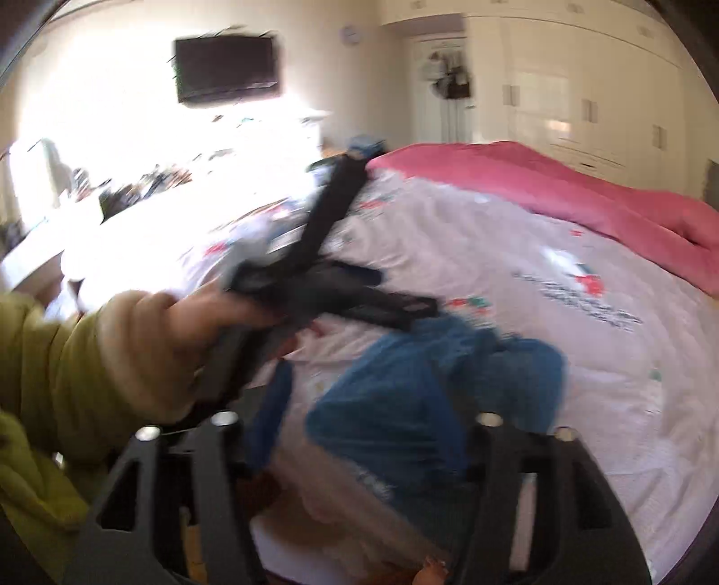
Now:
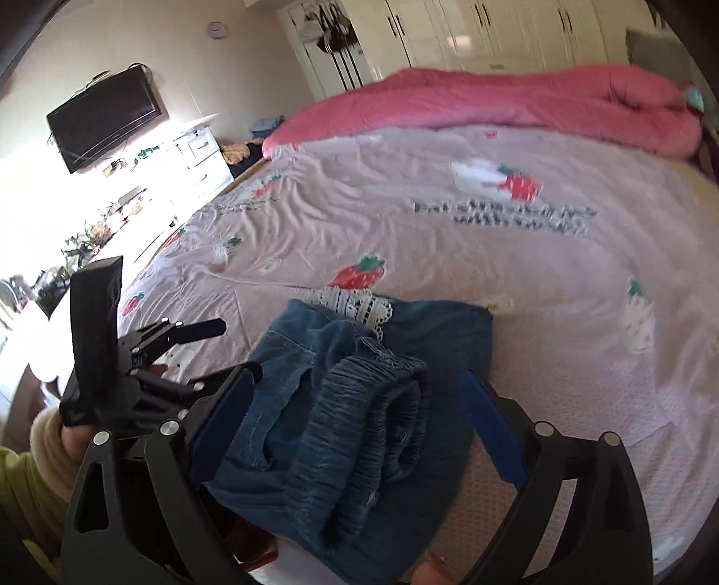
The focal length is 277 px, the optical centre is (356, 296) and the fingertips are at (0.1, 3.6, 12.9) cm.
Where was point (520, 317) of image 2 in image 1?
[577, 373]
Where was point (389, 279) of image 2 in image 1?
[493, 318]
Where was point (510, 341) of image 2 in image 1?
[570, 388]
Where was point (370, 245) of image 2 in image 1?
[477, 289]
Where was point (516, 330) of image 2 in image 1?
[574, 382]
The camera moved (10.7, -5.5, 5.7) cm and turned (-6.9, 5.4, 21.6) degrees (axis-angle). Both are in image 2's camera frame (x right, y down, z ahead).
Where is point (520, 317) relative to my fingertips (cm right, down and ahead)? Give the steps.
Match in image 1: (577, 373)
Lens distortion: too large to triangulate
Depth ≈ 20.6 cm
Right of the camera ≈ 14.0 cm
Down from the camera ≈ 1.8 cm
From the fingertips = (right, down, depth) − fingertips = (14.0, 1.8, 20.6) − (0.1, 3.6, 12.9) = (13.9, -1.8, 7.7) cm
Between the fingers? no
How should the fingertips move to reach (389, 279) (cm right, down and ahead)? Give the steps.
Match in image 1: (493, 318)
Lens distortion: too large to triangulate
Depth ≈ 29.8 cm
Right of the camera = (x − centre x) × depth ÷ focal length = (389 − 356) × 29.8 ÷ 277 = 3.6 cm
Down from the camera = (y − centre y) × depth ÷ focal length = (279 − 296) × 29.8 ÷ 277 = -1.8 cm
From the fingertips = (right, down, depth) − fingertips = (3.6, -1.8, 29.8) − (0.1, 3.6, 12.9) = (3.5, -5.4, 16.9) cm
Between the fingers? no
